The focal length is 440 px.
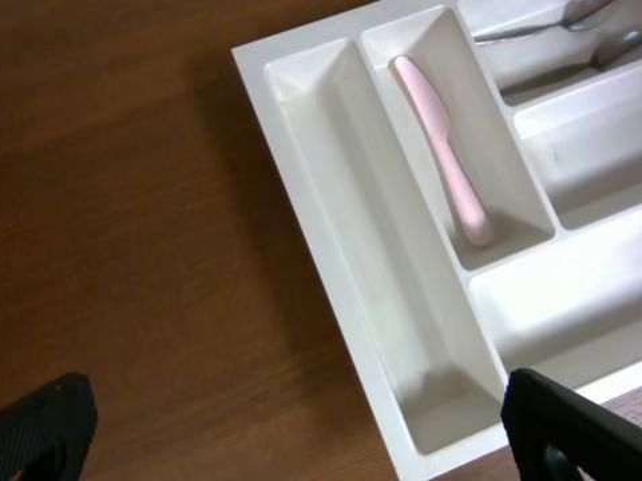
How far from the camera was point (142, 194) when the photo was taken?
0.348m

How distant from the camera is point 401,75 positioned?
0.376m

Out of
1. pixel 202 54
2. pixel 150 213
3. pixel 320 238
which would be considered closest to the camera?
pixel 320 238

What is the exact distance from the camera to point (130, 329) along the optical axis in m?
0.332

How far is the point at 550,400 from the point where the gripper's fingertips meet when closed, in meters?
0.049

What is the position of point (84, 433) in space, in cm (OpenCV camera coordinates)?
(-5.1, 4.1, 9.0)

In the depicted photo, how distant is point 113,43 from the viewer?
0.365 m

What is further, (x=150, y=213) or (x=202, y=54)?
(x=202, y=54)

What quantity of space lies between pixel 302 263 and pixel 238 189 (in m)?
0.081

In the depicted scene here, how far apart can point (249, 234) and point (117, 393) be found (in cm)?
15.9

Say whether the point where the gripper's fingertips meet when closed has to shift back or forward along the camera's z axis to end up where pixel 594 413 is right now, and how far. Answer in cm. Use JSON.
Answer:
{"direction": "back", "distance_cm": 2.3}

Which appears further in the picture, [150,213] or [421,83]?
[421,83]

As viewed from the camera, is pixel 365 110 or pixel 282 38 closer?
pixel 282 38

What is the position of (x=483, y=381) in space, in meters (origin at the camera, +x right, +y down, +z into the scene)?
(0.118, 0.103, 0.321)

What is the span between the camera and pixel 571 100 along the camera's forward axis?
35.2cm

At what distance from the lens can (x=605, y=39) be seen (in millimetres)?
402

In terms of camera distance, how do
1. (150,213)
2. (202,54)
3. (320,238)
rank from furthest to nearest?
(202,54), (150,213), (320,238)

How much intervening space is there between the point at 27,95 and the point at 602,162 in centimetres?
49.5

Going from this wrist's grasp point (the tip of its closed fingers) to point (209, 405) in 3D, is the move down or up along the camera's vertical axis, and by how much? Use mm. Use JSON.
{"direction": "down", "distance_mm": 93}

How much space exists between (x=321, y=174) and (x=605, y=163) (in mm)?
247

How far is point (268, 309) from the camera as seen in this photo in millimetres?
343

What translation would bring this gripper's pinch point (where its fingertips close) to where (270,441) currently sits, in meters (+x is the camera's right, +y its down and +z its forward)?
(-0.033, 0.120, 0.233)

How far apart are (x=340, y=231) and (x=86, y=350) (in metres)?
0.220

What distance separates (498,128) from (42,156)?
1.202ft

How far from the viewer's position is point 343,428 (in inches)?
13.15

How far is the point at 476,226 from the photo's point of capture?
36.2 centimetres

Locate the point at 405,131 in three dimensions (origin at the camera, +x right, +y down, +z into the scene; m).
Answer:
(0.072, -0.093, 0.375)
